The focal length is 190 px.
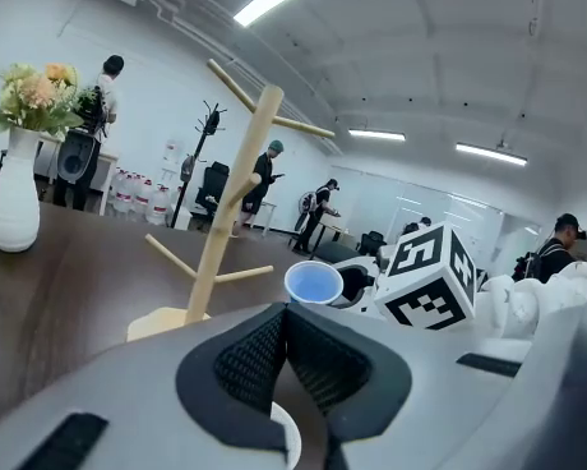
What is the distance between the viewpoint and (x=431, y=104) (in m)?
2.690

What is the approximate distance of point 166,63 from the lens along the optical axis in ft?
5.753

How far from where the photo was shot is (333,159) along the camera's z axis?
506.2cm

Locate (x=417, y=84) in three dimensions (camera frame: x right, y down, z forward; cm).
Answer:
(219.9, -246.6, 239.5)

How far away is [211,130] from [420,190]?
419.4cm

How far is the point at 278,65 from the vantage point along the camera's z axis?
2.821 metres

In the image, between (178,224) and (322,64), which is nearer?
(178,224)

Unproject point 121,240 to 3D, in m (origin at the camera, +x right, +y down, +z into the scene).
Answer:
(-0.393, 0.026, 0.352)

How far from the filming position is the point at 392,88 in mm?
2775

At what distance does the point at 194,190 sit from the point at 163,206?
83.5 cm

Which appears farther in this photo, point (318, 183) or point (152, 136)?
point (318, 183)

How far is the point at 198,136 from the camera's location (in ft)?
8.523

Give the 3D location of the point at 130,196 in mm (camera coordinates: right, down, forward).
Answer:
(-2161, -459, 2029)

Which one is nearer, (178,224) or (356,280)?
(356,280)

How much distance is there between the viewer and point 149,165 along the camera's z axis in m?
2.273

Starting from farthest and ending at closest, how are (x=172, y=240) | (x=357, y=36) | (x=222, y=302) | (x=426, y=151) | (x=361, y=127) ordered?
1. (x=361, y=127)
2. (x=426, y=151)
3. (x=357, y=36)
4. (x=172, y=240)
5. (x=222, y=302)

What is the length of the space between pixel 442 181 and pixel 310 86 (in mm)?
3349

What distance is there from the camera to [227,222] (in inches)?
6.97

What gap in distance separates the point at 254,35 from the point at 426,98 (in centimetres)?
312.0

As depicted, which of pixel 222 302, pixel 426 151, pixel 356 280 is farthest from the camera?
pixel 426 151

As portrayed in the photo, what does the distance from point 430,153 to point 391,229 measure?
6.518 feet

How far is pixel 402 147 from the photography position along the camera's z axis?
405.2 cm

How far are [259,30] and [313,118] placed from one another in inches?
88.08
